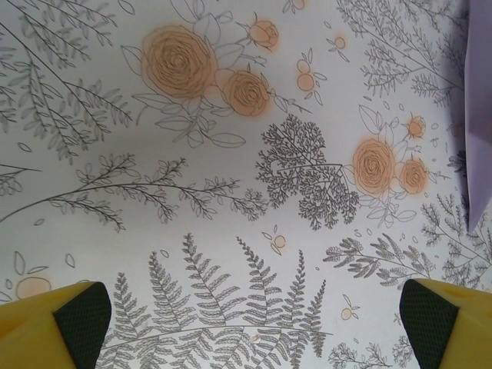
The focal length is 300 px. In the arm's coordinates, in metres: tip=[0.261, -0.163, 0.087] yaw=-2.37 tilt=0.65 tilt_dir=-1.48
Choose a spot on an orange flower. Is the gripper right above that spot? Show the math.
Orange flower: pixel (178, 63)
Where the gripper would land: (193, 254)
Error right in the image: about -0.008 m
Error up in the image: about 0.102 m
Image right, in the arm's axes = (cos(yaw), sin(yaw)) = (cos(-2.37), sin(-2.37)) = (-0.717, -0.697)
Image up, in the arm's axes = (-sin(yaw), cos(yaw)) = (0.697, -0.717)
Move = error right * image right + error up * image up = -0.008 * (-0.717, -0.697) + 0.102 * (0.697, -0.717) = (0.077, -0.068) m
New position = tip + move = (0.261, -0.163) + (0.077, -0.068) = (0.338, -0.231) m
Distance to move = sqrt(0.077^2 + (-0.068)^2) = 0.103 m
Lined up (within 0.02 m)? 0.103 >= 0.02, so no
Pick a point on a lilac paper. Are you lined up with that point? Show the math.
Lilac paper: pixel (479, 50)
Where the gripper would land: (193, 254)
Error right in the image: about 0.252 m
Error up in the image: about 0.156 m
Image right, in the arm's axes = (cos(yaw), sin(yaw)) = (cos(-2.37), sin(-2.37)) = (-0.717, -0.697)
Image up, in the arm's axes = (-sin(yaw), cos(yaw)) = (0.697, -0.717)
Move = error right * image right + error up * image up = 0.252 * (-0.717, -0.697) + 0.156 * (0.697, -0.717) = (-0.072, -0.287) m
New position = tip + move = (0.261, -0.163) + (-0.072, -0.287) = (0.189, -0.450) m
Distance to move = sqrt((-0.072)^2 + (-0.287)^2) = 0.296 m
Lined up (within 0.02 m)? 0.296 >= 0.02, so no
